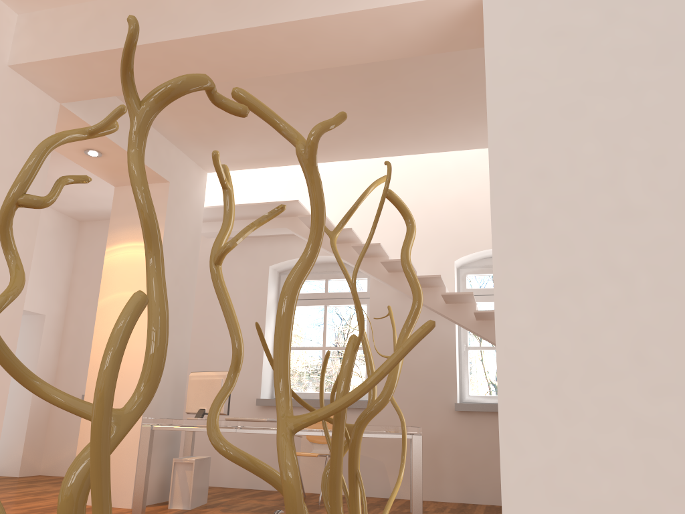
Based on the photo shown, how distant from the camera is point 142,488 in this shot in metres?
4.64

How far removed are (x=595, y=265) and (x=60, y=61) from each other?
433cm

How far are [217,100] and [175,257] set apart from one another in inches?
219

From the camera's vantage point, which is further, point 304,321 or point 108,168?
point 304,321

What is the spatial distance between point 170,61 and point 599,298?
4.01 meters

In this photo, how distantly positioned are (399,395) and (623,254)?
652cm

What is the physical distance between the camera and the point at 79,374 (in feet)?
25.5

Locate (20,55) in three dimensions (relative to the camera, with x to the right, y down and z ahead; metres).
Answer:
(-2.15, -1.34, 3.96)

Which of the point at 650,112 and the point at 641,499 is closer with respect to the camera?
the point at 641,499

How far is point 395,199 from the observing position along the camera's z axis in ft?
2.26

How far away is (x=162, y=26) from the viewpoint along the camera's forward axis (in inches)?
145

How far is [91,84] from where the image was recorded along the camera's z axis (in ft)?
13.7

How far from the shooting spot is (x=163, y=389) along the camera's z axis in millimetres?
5589

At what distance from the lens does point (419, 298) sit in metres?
0.64

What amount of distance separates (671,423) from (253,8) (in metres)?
3.69

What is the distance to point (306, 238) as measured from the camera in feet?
21.9

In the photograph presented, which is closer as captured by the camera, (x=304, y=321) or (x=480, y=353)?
(x=480, y=353)

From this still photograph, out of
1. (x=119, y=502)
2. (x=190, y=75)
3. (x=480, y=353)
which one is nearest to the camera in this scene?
(x=190, y=75)

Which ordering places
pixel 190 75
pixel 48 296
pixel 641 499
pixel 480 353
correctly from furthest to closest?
pixel 480 353
pixel 48 296
pixel 190 75
pixel 641 499

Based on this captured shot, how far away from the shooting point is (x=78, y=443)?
210 inches

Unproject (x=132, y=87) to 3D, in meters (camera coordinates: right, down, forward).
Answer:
(-0.18, -0.14, 0.50)

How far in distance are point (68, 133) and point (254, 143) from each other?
5461 mm

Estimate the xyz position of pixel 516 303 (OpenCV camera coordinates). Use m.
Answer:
(0.08, 0.02, 0.28)
